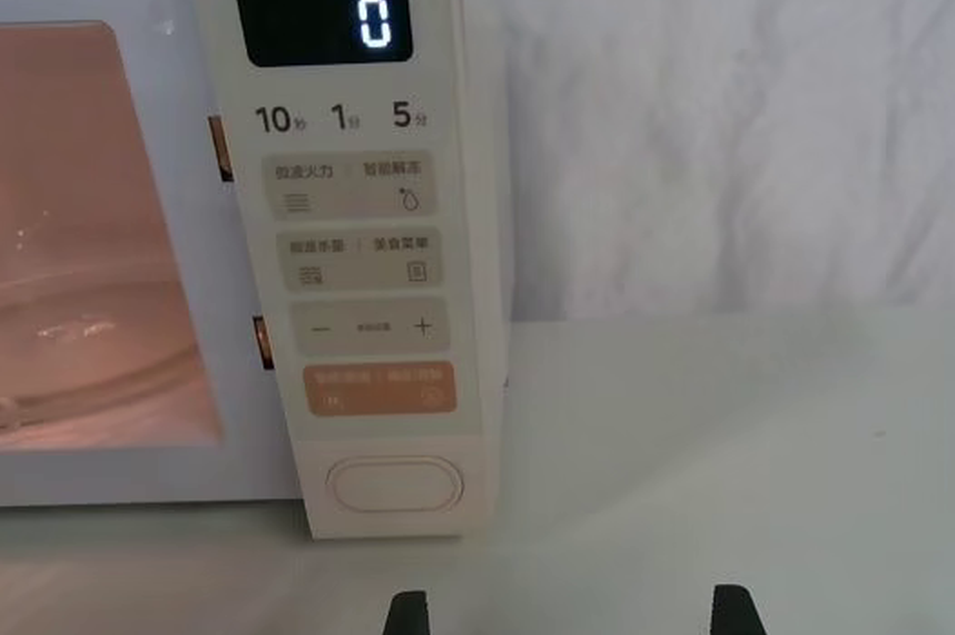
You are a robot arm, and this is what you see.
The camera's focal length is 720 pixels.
**Question:** What is the distance between the camera and the wide cream button at (394,488)? Answer in mm. Leave out the unit.
**Answer:** 301

**Question:** Please estimate the real-world length of the orange key at (378,387), taking its longest visible dimension. Answer in mm. Leave out the unit.
**Answer:** 58

**Question:** If I'm looking through this camera, how far away is the orange key at (378,387)? Answer in mm. Leave out the unit.
**Answer:** 278

**Question:** Determine the length of the wide cream button at (394,488). Answer in mm. Leave out the unit.
**Answer:** 56

